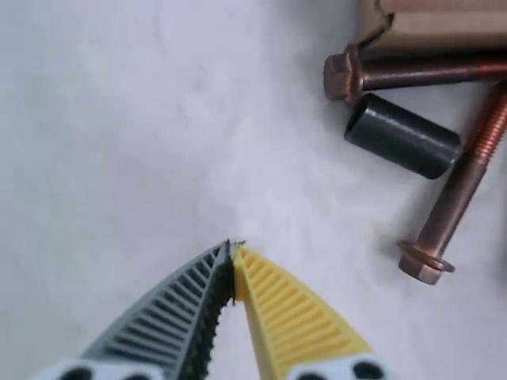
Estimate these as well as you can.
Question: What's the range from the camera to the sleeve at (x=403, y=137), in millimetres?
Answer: Looking through the camera, the sleeve at (x=403, y=137) is about 121 millimetres away.

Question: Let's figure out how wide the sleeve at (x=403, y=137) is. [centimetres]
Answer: Side to side, the width of the sleeve at (x=403, y=137) is about 1.7 centimetres.

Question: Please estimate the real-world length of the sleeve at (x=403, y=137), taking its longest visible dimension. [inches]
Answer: The real-world length of the sleeve at (x=403, y=137) comes to approximately 1.5 inches.

